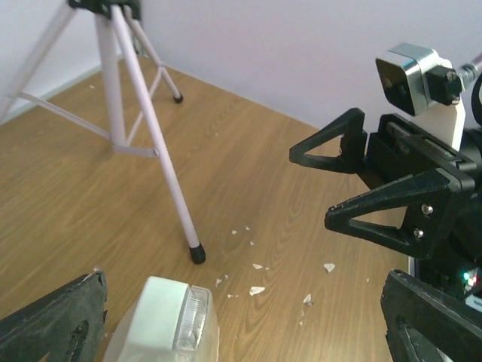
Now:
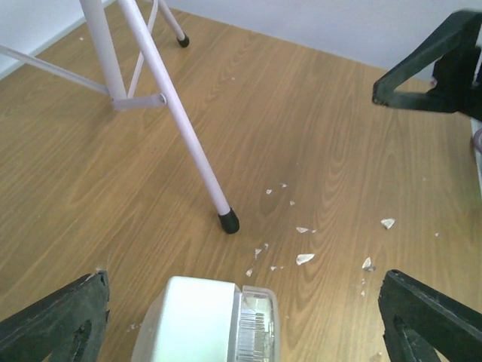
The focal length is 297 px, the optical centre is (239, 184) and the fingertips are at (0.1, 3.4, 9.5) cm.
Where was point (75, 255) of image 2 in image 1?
[64, 271]
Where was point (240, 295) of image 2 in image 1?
[190, 290]
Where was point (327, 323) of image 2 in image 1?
[268, 346]
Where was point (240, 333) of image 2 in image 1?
[186, 312]
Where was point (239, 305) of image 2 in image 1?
[188, 296]
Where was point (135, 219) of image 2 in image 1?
[119, 244]
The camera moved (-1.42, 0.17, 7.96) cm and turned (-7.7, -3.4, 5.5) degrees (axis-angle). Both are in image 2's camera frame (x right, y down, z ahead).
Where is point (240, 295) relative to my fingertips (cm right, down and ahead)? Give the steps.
Match in image 1: (190, 290)
Lens distortion: small
Without the rotation = (190, 290) rotated by (7.7, 3.4, -5.5) degrees = (217, 249)
Disparity in y = 249 - 295 = -46 px
Pixels from centre = 249 - 184 = 65 px
Depth = (focal length * move down - pixels from centre * move ahead) / disparity = (297 * 0.17 - 65 * 7.96) / (-46) = (50.49 - 517.4) / (-46) = -466.91 / (-46) = 10.2 cm
Right of the camera = (x - centre x) * depth / focal length = (240 - 239) * 10.2 / 297 = 0.0 cm
Down from the camera = (y - centre y) * depth / focal length = (295 - 184) * 10.2 / 297 = 3.8 cm
Offset = (right, down, depth) - fingertips = (0.0, 3.8, 10.2) - (0.1, 3.4, 9.5) = (-0.1, 0.4, 0.7) cm
Is that point where the fingertips would close? yes
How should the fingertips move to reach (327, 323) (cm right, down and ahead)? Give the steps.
Match in image 1: (268, 346)
Lens distortion: small
Without the rotation = (268, 346) rotated by (7.7, 3.4, -5.5) degrees = (296, 295)
Disparity in x = 296 - 327 = -31 px
Pixels from centre = 296 - 239 = 57 px
Depth = (focal length * move right - pixels from centre * move ahead) / disparity = (297 * (-1.42) - 57 * 7.96) / (-31) = (-421.74 - 453.72) / (-31) = -875.46 / (-31) = 28.2 cm
Right of the camera ~ 8.4 cm
Down from the camera ~ 13.5 cm
Offset = (right, down, depth) - fingertips = (8.4, 13.5, 28.2) - (0.1, 3.4, 9.5) = (8.3, 10.1, 18.7) cm
Is that point where the fingertips would close? no
